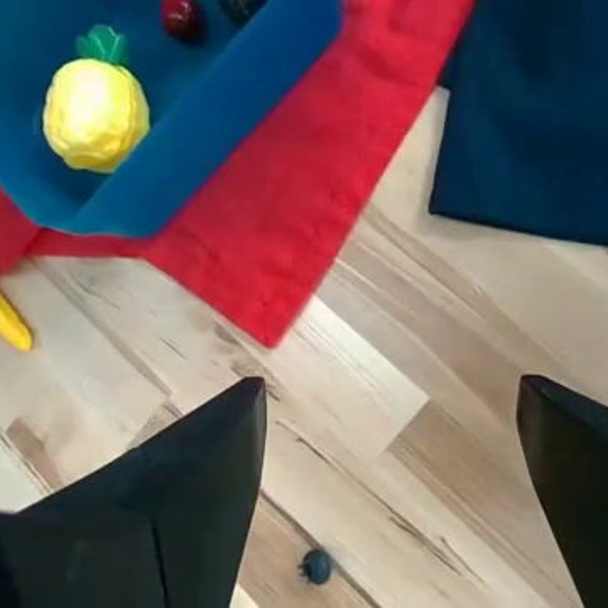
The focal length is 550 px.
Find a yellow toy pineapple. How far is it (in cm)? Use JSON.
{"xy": [97, 107], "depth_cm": 25.4}
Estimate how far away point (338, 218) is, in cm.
27.3
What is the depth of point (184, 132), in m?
0.241
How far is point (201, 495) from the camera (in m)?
0.072
